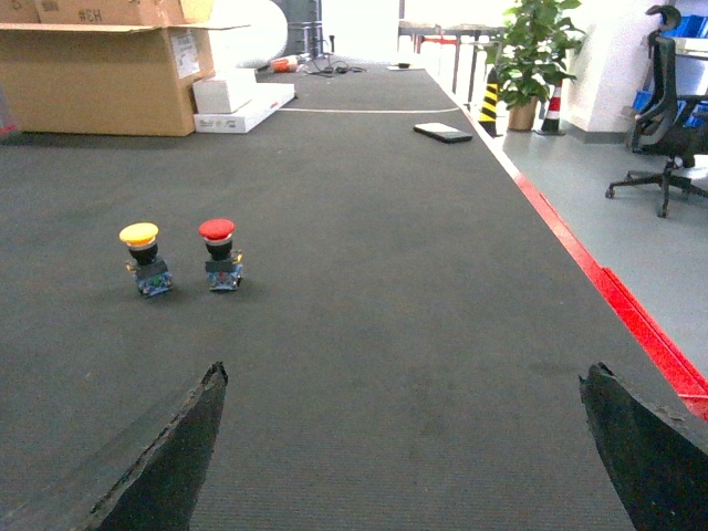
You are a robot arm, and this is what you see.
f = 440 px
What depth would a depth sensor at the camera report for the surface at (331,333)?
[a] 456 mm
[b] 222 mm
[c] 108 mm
[a]
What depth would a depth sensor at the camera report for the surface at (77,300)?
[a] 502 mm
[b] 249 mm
[a]
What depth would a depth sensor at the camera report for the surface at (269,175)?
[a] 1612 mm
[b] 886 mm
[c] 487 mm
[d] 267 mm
[b]
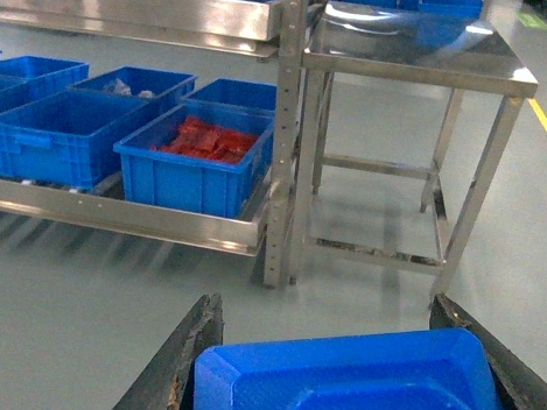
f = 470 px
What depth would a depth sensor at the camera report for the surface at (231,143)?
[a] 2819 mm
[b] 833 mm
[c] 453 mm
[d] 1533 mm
[d]
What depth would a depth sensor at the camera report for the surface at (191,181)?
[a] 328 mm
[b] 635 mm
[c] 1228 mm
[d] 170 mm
[c]
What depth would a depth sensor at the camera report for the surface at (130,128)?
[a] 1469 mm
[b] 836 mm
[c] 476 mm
[a]
